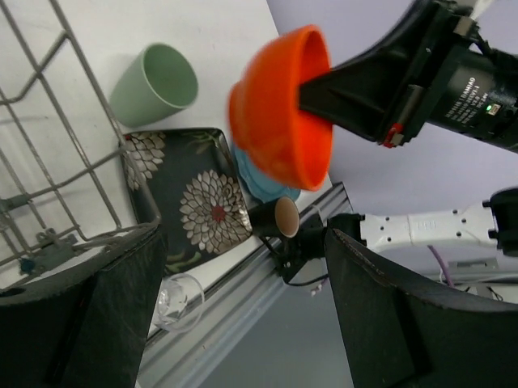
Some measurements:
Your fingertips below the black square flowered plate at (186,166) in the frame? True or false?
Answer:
true
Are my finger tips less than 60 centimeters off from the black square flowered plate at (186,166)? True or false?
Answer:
true
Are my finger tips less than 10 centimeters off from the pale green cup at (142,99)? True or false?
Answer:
false
